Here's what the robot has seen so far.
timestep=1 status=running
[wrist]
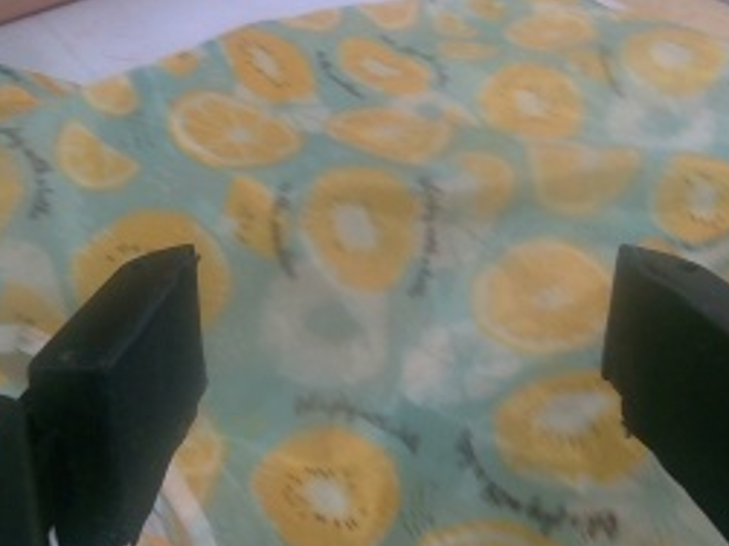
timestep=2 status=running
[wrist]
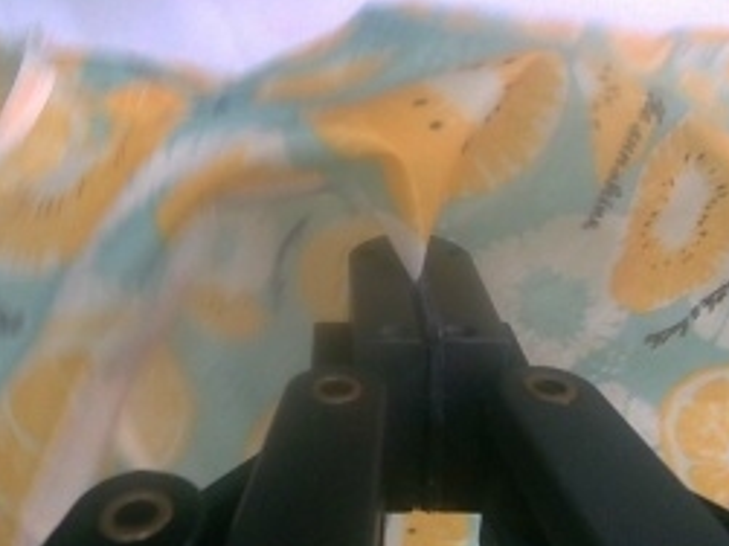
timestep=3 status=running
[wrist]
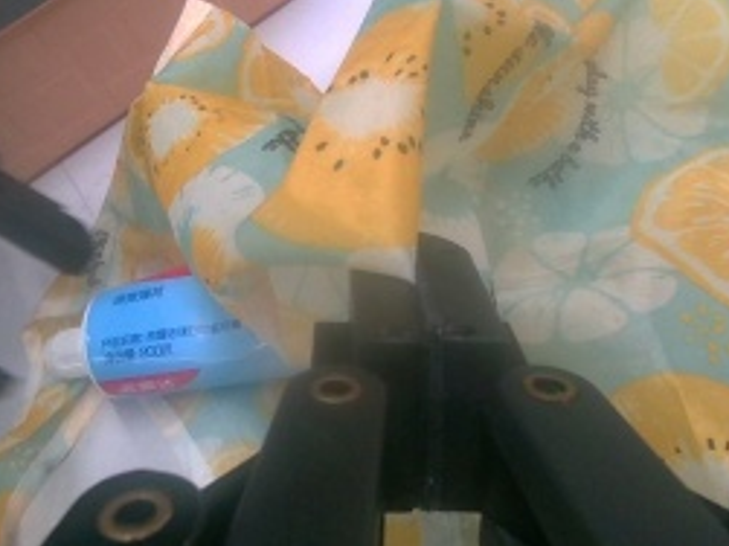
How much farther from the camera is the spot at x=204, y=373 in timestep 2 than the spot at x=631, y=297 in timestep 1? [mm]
50 millimeters
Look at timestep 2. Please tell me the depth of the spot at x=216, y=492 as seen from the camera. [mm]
65 millimeters
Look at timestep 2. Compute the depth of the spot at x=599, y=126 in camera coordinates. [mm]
166 millimeters
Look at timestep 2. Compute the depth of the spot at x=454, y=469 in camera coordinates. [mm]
81 millimeters
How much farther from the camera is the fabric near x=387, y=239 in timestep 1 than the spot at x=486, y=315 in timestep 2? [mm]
138 millimeters
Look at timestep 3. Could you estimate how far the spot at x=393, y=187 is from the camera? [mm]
103 millimeters
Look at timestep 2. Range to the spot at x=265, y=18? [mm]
289 millimeters
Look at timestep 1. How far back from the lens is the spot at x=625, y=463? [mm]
190 millimeters
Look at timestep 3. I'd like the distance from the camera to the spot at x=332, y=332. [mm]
90 millimeters
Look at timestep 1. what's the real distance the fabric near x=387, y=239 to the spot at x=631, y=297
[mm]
136 millimeters
